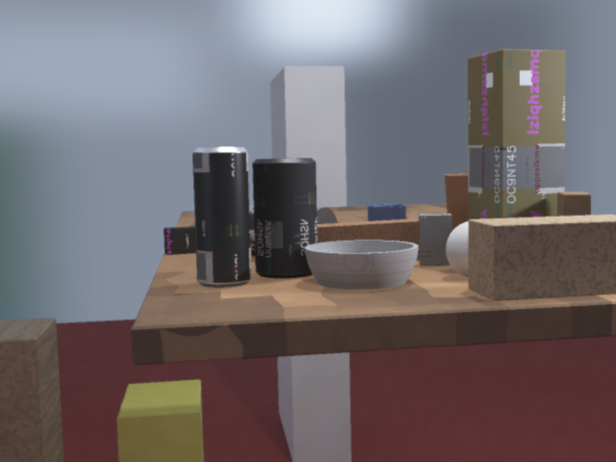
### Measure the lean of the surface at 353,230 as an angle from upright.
1°

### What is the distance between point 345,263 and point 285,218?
103 mm

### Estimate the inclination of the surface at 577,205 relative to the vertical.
0°

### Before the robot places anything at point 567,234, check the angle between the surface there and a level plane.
90°

